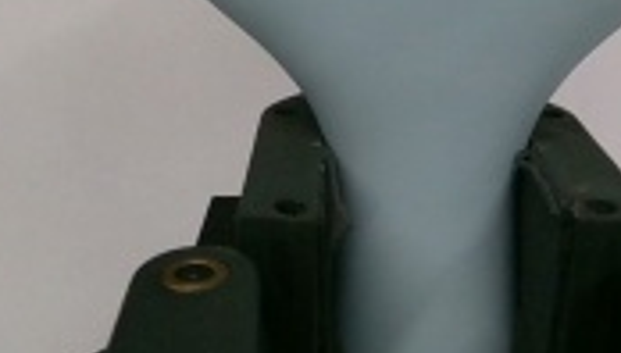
Can you tell how far point 176,137 is from the camera? 10.6 inches.
Farther one, point 190,8 or point 579,254? Point 190,8.
From the camera, how far is point 73,130? 10.9 inches.
Which one is closer up, point 80,244 or point 73,26? Point 80,244.
How far is point 19,55 from where the picture was taken? 11.6 inches.
Length of the straight line joining point 73,130 and point 579,254? 9.1 inches.
